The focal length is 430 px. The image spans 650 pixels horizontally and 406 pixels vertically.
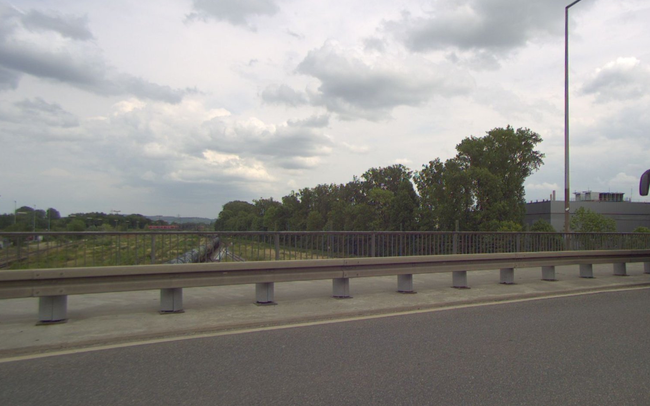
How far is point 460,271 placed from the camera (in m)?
8.23

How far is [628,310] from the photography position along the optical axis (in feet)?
20.8

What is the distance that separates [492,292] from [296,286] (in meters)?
3.55

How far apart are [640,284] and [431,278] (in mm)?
4648

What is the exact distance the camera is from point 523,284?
27.1ft

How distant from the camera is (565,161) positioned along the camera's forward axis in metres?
14.1

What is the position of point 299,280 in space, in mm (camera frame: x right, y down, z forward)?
(-473, 1432, 8178)

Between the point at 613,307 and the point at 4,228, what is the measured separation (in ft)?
33.0

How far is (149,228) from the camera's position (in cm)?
843

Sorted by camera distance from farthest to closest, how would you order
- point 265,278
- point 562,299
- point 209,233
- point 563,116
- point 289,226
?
point 563,116 → point 289,226 → point 209,233 → point 562,299 → point 265,278

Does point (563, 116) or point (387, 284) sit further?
point (563, 116)

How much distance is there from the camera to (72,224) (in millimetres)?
7896

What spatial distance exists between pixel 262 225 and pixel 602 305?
6.62 m

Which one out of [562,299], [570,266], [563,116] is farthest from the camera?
[563,116]

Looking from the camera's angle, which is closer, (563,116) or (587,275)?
(587,275)

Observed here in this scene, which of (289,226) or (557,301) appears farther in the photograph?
(289,226)

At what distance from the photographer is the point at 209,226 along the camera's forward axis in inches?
351

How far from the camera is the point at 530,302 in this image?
22.2 feet

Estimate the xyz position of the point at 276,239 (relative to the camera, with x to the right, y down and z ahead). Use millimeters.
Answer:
(-1063, 771, 9545)

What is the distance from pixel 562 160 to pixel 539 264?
6.21 meters

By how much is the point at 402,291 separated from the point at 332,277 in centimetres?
166

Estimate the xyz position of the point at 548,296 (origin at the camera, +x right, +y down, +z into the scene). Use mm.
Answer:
(4010, 1617, 7318)

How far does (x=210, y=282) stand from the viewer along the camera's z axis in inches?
301
